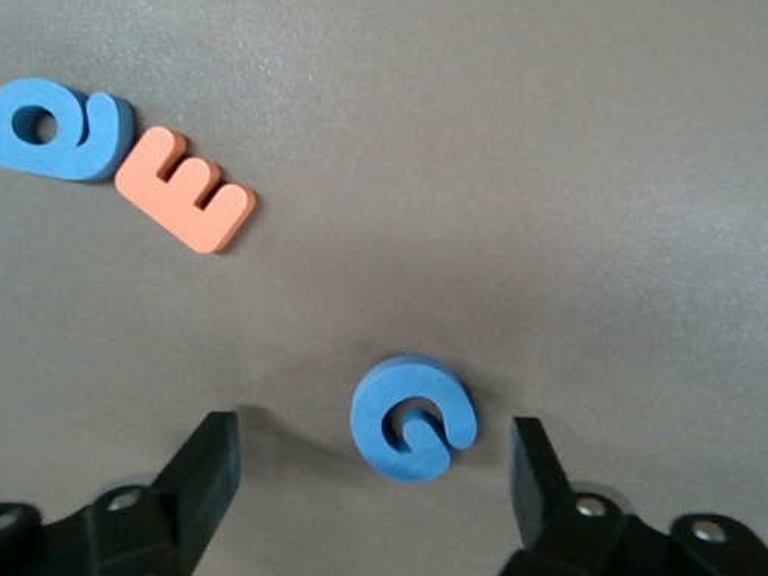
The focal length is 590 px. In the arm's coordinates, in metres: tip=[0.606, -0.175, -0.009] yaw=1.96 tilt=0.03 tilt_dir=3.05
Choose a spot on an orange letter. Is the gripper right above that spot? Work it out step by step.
Orange letter: pixel (187, 188)
Going straight down, the gripper lands at: (373, 454)
Error right in the image ≈ -0.045 m
Error up in the image ≈ 0.076 m
Image right, in the arm's axes = (cos(yaw), sin(yaw)) = (cos(1.96), sin(1.96)) = (-0.379, 0.925)
Image up, in the arm's axes = (-sin(yaw), cos(yaw)) = (-0.925, -0.379)
Move = error right · image right + error up · image up = -0.045 · (-0.379, 0.925) + 0.076 · (-0.925, -0.379) = (-0.053, -0.070) m
Target = tip + move = (0.606, -0.175) + (-0.053, -0.070) = (0.553, -0.245) m
Length of the move = √((-0.053)² + (-0.070)²) = 0.088 m
Lined up (within 0.02 m)? 0.088 ≥ 0.02, so no
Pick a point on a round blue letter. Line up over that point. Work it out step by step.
Round blue letter: pixel (414, 419)
Going straight down, the gripper lands at: (373, 454)
Error right in the image ≈ 0.011 m
Error up in the image ≈ 0.015 m
Image right, in the arm's axes = (cos(yaw), sin(yaw)) = (cos(1.96), sin(1.96)) = (-0.379, 0.925)
Image up, in the arm's axes = (-sin(yaw), cos(yaw)) = (-0.925, -0.379)
Move = error right · image right + error up · image up = 0.011 · (-0.379, 0.925) + 0.015 · (-0.925, -0.379) = (-0.018, 0.004) m
Target = tip + move = (0.606, -0.175) + (-0.018, 0.004) = (0.588, -0.171) m
Length of the move = √((-0.018)² + 0.004²) = 0.018 m
Lined up before the move (within 0.02 m)? 0.018 < 0.02, so yes
